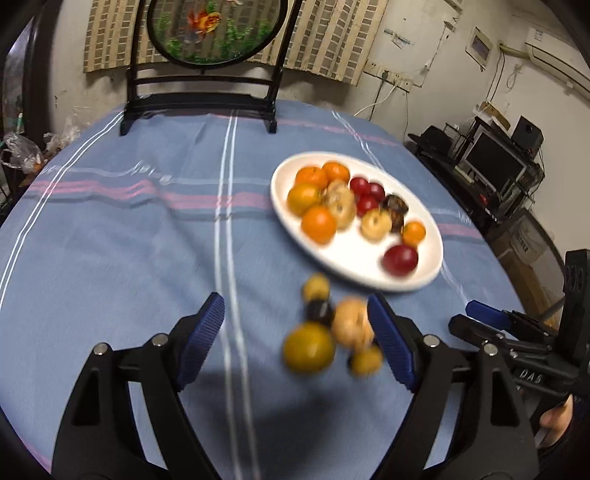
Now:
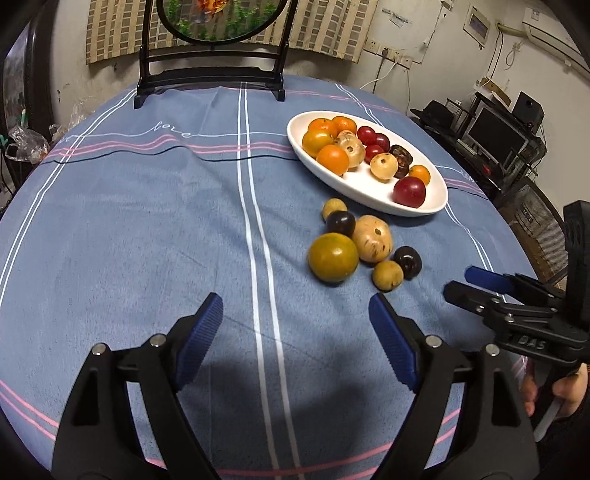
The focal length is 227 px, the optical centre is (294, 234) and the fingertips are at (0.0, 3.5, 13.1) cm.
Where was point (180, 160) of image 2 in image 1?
[154, 219]
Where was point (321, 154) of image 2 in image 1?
[306, 218]
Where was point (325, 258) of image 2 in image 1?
[299, 358]
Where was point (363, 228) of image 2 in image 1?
[344, 318]
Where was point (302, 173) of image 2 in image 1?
[285, 239]
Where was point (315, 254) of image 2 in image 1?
[288, 355]
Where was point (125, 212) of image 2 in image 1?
[100, 279]
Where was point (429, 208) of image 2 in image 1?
[421, 275]
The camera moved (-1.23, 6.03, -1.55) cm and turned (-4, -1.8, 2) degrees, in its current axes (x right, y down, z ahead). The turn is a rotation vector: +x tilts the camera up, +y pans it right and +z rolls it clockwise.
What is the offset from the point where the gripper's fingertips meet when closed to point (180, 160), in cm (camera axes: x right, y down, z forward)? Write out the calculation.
Same point in image 1: (154, 219)
Lens distortion: too large to triangulate
Depth by eye ≈ 22.7 cm
Right of the camera ≈ -13.1 cm
Down from the camera ≈ -8.5 cm
Offset = (right, down, depth) - fingertips = (-13.1, -8.5, 22.7) - (0.0, 3.5, 13.1) = (-13.1, -12.0, 9.6) cm
Is that point where the fingertips would close? no
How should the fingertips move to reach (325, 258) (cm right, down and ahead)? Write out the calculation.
Same point in image 1: (299, 358)
Lens distortion: too large to triangulate
Depth by eye ≈ 16.2 cm
Right of the camera = (x - centre x) × depth / focal length = (325 - 294) × 16.2 / 227 = 2.2 cm
Down from the camera = (y - centre y) × depth / focal length = (258 - 234) × 16.2 / 227 = 1.7 cm
Offset = (right, down, depth) - fingertips = (2.2, 1.7, 16.2) - (0.0, 3.5, 13.1) = (2.2, -1.8, 3.1) cm
Is that point where the fingertips would close? no
